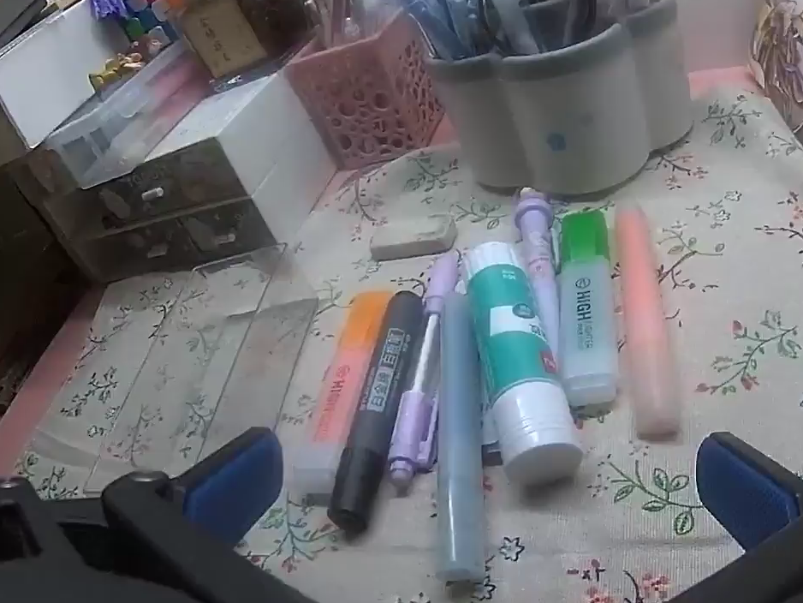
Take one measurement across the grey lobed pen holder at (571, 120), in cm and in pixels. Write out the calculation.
Real size ≈ 14.0 cm
Edge pixels: (460, 143), (685, 69)
Apparent size = √((685 − 460)² + (143 − 69)²) = 237 px
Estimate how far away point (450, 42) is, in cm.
32.7
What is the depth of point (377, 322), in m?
0.320
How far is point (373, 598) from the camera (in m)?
0.217
